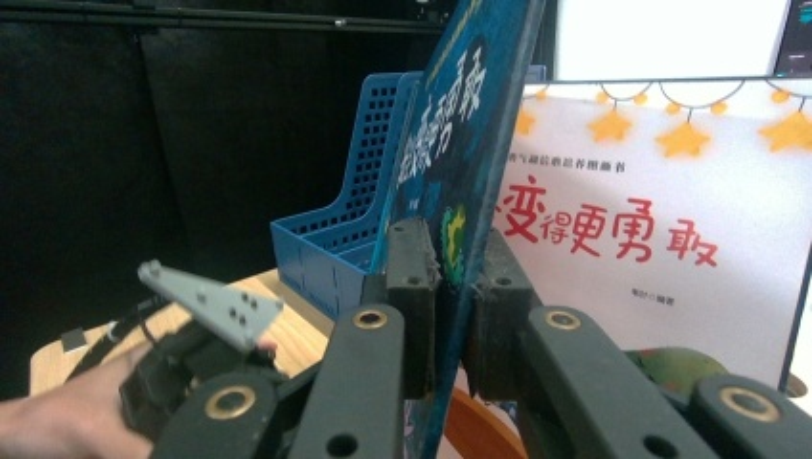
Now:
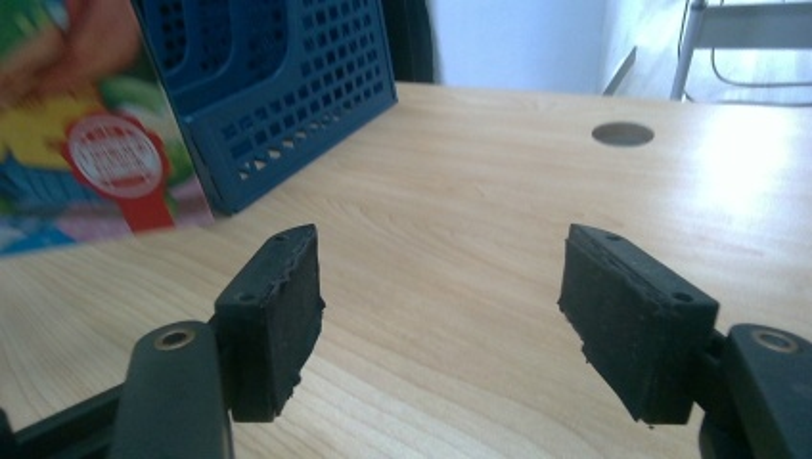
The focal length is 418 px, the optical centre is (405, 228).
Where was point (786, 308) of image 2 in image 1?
out of view
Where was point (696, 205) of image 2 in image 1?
out of view
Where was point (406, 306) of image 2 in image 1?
out of view
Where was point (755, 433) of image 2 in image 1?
on the gripper
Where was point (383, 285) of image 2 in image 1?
out of view
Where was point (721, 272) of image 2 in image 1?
out of view
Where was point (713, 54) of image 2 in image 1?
out of view
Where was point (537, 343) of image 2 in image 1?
out of view
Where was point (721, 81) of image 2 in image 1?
out of view
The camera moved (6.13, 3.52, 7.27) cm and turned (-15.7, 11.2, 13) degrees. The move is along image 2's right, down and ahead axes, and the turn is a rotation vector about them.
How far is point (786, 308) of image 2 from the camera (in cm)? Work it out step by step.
Same point in image 1: out of view, so can't triangulate
Depth by eye ~ 20.5 cm
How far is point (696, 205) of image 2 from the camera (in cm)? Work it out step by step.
Same point in image 1: out of view, so can't triangulate
Depth by eye ~ 27.8 cm
